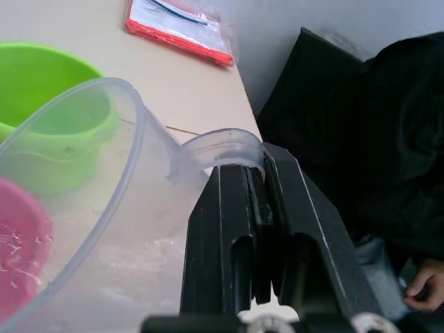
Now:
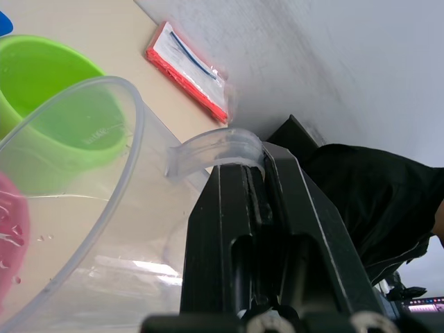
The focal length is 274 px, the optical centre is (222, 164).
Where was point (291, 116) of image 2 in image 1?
[302, 28]
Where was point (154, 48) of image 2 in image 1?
[131, 17]
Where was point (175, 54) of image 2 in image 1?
[155, 15]
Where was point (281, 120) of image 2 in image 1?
[293, 38]
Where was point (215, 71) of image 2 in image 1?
[204, 17]
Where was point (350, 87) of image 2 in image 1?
out of view
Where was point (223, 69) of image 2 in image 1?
[212, 9]
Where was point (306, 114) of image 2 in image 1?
[318, 21]
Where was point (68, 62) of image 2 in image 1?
[37, 61]
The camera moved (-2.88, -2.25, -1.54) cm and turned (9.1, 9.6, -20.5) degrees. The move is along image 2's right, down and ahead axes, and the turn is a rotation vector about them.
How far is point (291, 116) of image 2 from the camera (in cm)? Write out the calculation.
Same point in image 1: (302, 28)
Lens distortion: small
Corrected for the turn = (302, 28) rotated by (-9.1, -9.6, 20.5) degrees = (283, 107)
Parallax in y = 107 - 116 = -9 px, too small to triangulate
Depth by eye ≈ 85.0 cm
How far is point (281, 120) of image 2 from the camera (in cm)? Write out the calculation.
Same point in image 1: (293, 38)
Lens distortion: small
Corrected for the turn = (293, 38) rotated by (-9.1, -9.6, 20.5) degrees = (273, 112)
Parallax in x = 273 - 281 = -8 px, too small to triangulate
Depth by eye ≈ 90.4 cm
